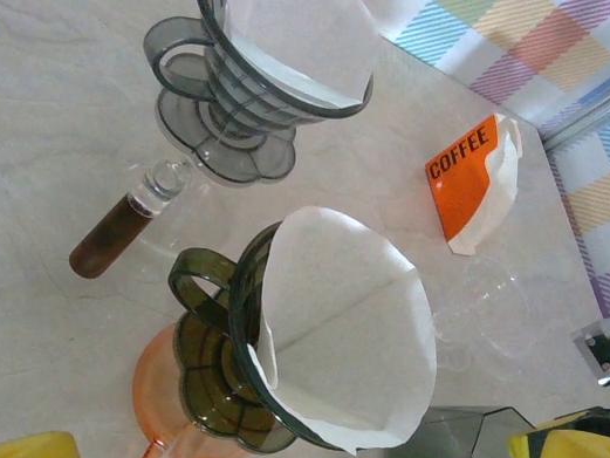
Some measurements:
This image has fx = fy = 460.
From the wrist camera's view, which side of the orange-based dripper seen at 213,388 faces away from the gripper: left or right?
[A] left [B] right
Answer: A
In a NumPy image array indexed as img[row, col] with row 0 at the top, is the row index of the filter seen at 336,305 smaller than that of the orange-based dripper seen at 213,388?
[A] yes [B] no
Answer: A
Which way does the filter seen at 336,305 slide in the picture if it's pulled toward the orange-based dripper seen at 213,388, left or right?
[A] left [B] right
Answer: A
